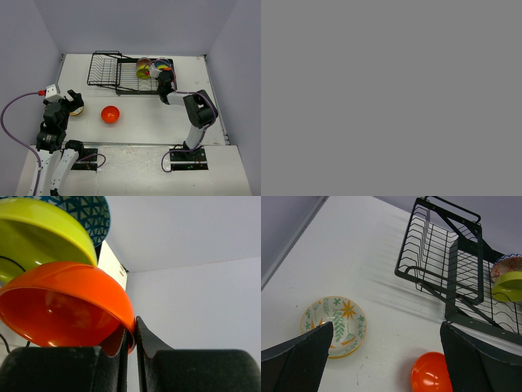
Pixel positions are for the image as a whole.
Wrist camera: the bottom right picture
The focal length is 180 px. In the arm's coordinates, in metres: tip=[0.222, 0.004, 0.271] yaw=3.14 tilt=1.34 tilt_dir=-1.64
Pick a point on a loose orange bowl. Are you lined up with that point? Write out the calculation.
Loose orange bowl: at (432, 380)
Where the gripper would land if lowered vertically: (355, 373)
Error right in the image ≈ 0.166 m
Error up in the image ≈ -0.014 m
Image right, in the arm's axes = (cos(yaw), sin(yaw)) = (cos(3.14), sin(3.14)) = (-1.000, 0.002)
Image up, in the arm's axes = (-sin(yaw), cos(yaw)) = (-0.002, -1.000)
Move = error right × image right + error up × image up = 0.166 × (-1.000, 0.002) + (-0.014) × (-0.002, -1.000) = (-0.166, 0.014) m
New position = tip + move = (0.222, 0.004) + (-0.166, 0.014) = (0.056, 0.018) m
Distance to move = √((-0.166)² + 0.014²) = 0.167 m
Lined up (within 0.02 m)? 0.167 ≥ 0.02, so no
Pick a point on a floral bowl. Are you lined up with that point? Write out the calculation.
Floral bowl: at (344, 319)
Where the gripper would land if lowered vertically: (355, 373)
Error right in the image ≈ -0.037 m
Error up in the image ≈ 0.105 m
Image right, in the arm's axes = (cos(yaw), sin(yaw)) = (cos(3.14), sin(3.14)) = (-1.000, 0.002)
Image up, in the arm's axes = (-sin(yaw), cos(yaw)) = (-0.002, -1.000)
Move = error right × image right + error up × image up = -0.037 × (-1.000, 0.002) + 0.105 × (-0.002, -1.000) = (0.037, -0.105) m
New position = tip + move = (0.222, 0.004) + (0.037, -0.105) = (0.259, -0.101) m
Distance to move = √(0.037² + (-0.105)²) = 0.111 m
Lined up (within 0.02 m)? 0.111 ≥ 0.02, so no
